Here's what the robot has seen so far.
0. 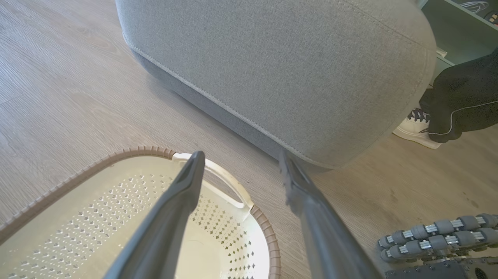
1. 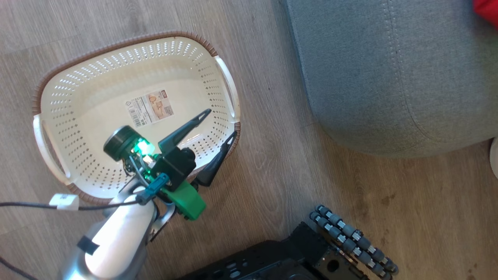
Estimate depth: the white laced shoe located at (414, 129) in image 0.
around 685 mm
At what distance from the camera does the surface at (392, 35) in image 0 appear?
around 209 mm
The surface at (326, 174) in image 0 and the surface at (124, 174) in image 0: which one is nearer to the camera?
the surface at (124, 174) in image 0
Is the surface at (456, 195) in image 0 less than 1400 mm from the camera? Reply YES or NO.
YES
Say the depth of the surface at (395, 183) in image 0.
around 547 mm
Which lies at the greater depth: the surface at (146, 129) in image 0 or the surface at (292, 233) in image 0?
the surface at (146, 129) in image 0
